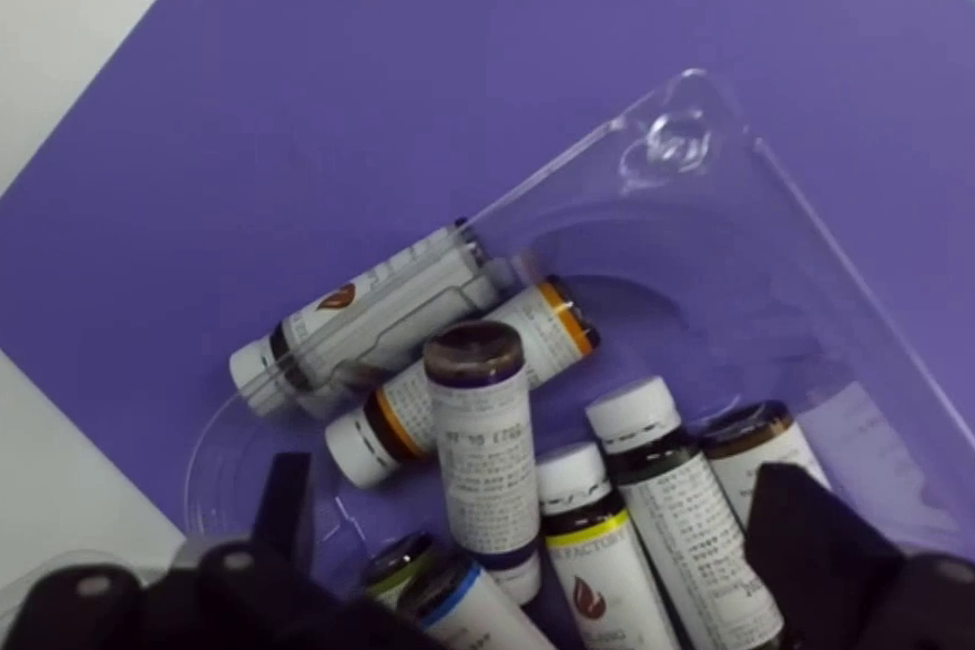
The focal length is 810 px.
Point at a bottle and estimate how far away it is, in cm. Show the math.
Pixel: (682, 516)
Edges: (646, 546), (729, 507)
Apparent size = √((729 - 646)² + (546 - 507)²) = 92 px
Actual size ≈ 2.3 cm
Depth = focal length × actual size / apparent size = 810 × 2.3 / 92 = 20.2 cm
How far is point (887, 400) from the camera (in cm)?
17.7
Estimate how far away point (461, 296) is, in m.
0.22
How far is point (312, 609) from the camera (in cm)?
10.0
